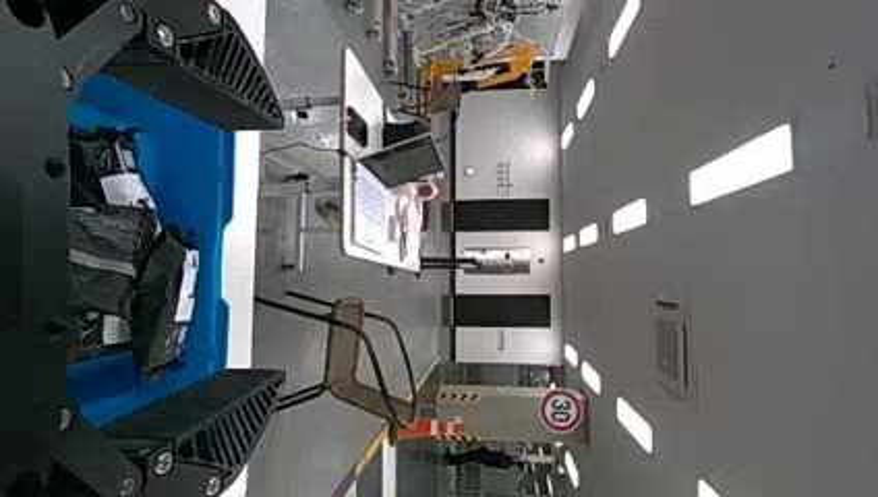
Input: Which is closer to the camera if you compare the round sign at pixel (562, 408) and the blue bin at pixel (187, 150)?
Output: The blue bin
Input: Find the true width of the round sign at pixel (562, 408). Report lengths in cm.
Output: 43.0 cm
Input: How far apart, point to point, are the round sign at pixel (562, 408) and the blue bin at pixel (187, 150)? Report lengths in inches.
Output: 190.3 in
